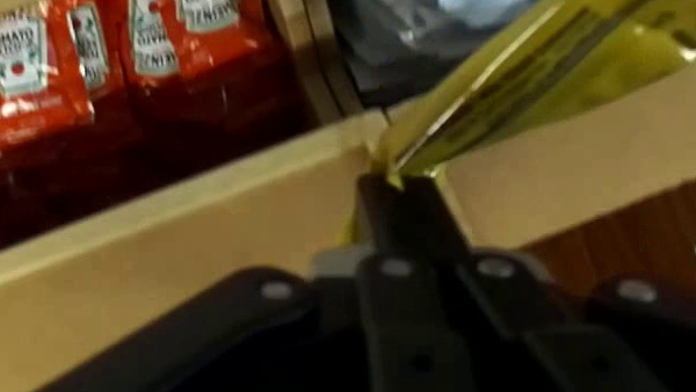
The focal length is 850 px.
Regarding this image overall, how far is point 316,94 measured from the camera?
318 mm

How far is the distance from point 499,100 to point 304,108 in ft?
0.596

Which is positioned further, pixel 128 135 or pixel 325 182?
pixel 128 135

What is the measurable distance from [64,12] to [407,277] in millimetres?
221

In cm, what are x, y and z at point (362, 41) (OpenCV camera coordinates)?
(0.5, -5.5, 30.4)

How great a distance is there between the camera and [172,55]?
0.312 metres

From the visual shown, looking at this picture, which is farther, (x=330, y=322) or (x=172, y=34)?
(x=172, y=34)

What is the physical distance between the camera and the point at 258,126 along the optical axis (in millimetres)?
328

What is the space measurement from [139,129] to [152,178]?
0.073 feet

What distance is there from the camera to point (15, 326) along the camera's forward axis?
21.9cm

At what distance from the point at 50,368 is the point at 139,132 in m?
0.122

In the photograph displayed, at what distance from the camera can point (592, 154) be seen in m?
0.238

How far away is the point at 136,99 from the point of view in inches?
12.33

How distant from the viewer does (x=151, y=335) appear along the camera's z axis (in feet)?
0.357

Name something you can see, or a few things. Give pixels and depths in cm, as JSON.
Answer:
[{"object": "yellow sachet", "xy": [556, 51], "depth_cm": 14.8}]

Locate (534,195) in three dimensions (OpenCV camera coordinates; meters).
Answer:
(0.048, 0.000, 0.234)

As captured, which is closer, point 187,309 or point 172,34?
point 187,309

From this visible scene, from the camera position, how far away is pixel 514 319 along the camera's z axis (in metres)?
0.117
